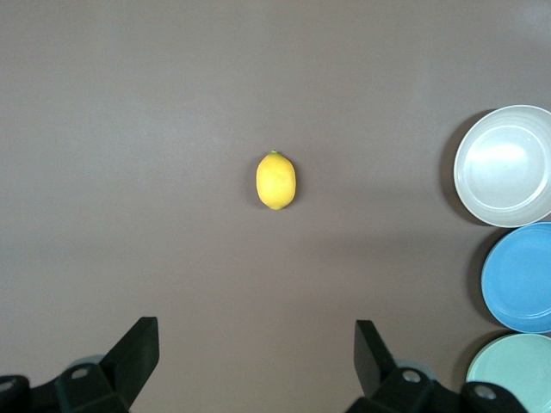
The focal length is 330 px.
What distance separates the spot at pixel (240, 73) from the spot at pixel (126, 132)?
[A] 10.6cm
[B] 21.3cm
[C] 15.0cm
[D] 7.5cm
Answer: B
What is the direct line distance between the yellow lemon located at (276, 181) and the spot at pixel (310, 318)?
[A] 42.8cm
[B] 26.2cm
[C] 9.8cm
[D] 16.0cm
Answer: B
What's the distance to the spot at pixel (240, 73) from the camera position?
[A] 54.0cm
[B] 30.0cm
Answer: A
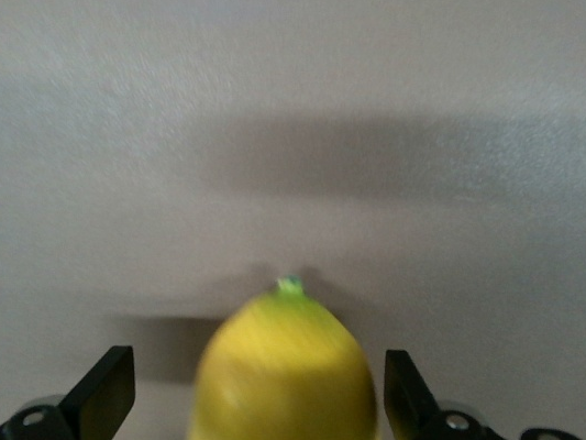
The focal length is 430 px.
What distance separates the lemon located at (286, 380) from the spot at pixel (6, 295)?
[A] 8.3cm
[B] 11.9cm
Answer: B
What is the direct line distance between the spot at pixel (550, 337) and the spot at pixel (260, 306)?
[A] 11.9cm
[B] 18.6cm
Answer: A
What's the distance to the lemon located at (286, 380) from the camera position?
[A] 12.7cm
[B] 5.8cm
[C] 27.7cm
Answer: A
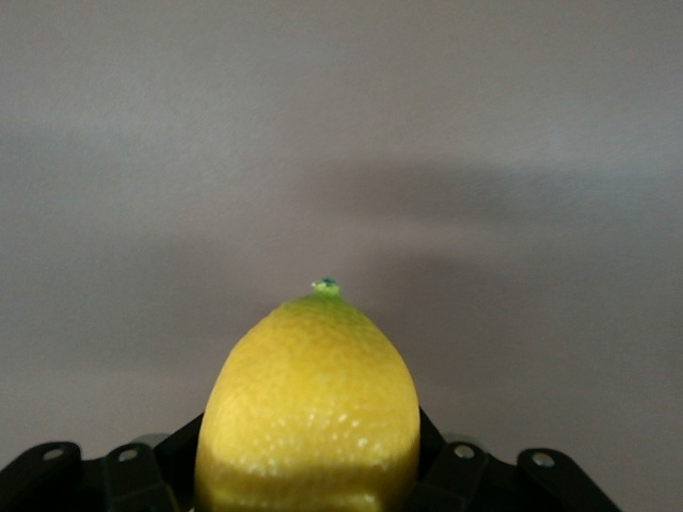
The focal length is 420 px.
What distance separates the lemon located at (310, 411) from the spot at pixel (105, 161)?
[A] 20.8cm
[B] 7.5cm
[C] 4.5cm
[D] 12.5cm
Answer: A
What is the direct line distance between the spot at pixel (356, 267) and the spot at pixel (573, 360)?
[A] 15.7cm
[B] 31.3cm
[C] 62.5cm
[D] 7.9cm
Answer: A
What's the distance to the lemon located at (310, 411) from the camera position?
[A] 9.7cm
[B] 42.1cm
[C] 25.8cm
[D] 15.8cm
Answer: A
